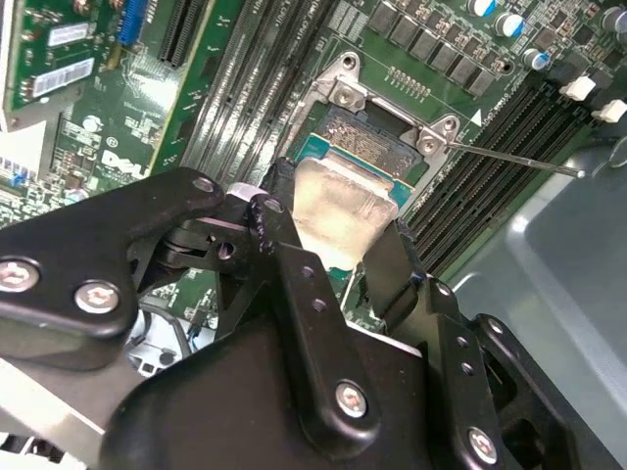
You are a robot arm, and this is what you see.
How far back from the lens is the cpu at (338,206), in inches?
5.8
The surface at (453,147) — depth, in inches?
7.2
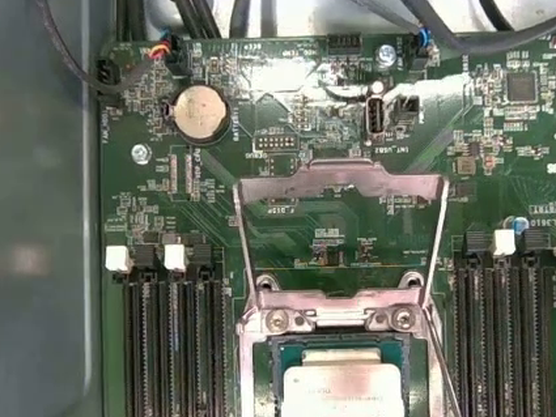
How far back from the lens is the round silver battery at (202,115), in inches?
7.8
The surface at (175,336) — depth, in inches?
7.7
